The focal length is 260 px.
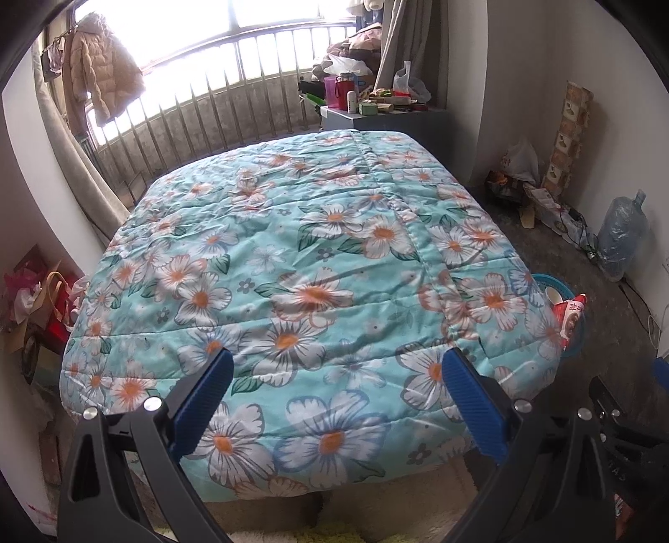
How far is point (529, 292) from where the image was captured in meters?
0.216

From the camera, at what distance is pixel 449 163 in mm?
1276

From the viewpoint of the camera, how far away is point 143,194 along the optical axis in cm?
164.9

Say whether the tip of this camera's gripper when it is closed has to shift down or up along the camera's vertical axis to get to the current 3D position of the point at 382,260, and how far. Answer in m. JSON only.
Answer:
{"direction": "up", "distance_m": 0.055}

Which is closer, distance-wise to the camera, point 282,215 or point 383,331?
point 383,331

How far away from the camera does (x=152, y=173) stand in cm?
176.3

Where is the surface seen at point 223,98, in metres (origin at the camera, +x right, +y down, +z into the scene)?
(-0.922, -1.517, 1.593)

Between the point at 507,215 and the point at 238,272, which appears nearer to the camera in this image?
the point at 238,272

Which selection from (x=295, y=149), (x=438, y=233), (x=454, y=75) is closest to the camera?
(x=438, y=233)

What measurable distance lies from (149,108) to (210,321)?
2341mm

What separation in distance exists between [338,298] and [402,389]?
0.094 meters

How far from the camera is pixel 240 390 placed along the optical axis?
171 millimetres

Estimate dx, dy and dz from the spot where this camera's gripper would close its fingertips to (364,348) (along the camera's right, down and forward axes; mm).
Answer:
(23, 16, 60)

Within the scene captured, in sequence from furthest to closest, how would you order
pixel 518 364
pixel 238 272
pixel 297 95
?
1. pixel 297 95
2. pixel 238 272
3. pixel 518 364

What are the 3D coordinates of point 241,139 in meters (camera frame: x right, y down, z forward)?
(-0.822, -1.255, 1.921)

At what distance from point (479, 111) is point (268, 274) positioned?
4.332ft

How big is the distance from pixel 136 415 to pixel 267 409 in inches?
4.64

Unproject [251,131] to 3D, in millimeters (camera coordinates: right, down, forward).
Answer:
(-733, -1318, 1902)

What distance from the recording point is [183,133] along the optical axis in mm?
1659

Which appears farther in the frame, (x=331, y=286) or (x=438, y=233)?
(x=438, y=233)

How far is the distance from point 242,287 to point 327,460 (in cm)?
17.1

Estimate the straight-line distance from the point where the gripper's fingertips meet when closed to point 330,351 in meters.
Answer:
0.063

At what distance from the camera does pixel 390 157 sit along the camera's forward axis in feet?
1.363

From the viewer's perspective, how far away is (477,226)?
0.286m

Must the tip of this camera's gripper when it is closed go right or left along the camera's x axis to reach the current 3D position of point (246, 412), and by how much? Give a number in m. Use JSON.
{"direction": "left", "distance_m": 0.062}

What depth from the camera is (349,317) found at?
0.209 m

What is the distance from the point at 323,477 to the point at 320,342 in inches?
4.01
